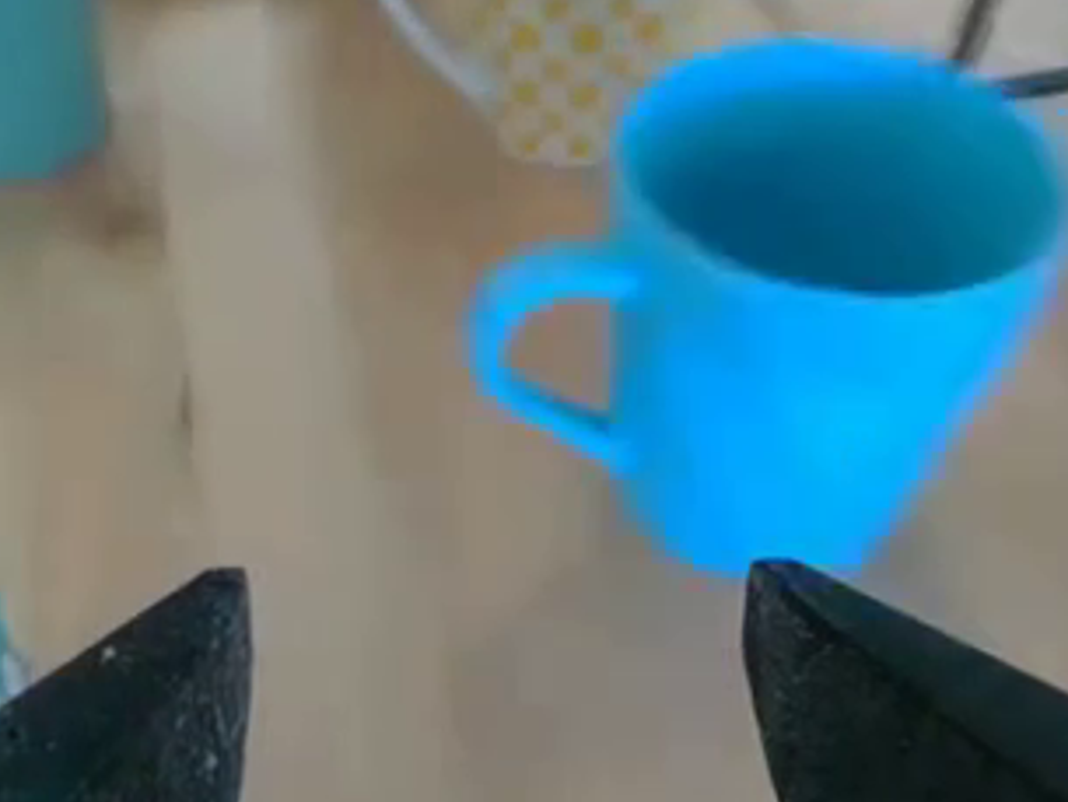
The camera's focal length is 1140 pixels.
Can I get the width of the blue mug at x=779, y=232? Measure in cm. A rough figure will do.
9 centimetres

